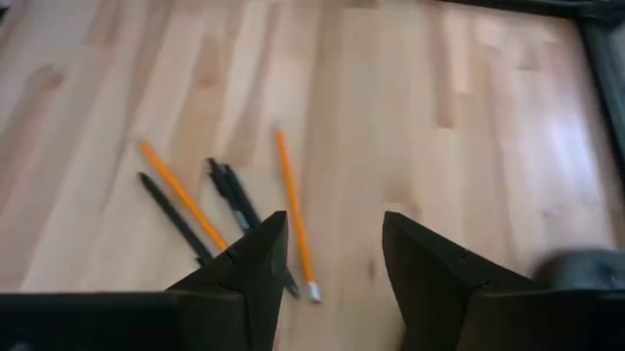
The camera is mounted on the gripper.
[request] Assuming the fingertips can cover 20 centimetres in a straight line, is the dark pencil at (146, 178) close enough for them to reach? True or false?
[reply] False.
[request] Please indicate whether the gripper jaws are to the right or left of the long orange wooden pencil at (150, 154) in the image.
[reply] Right.
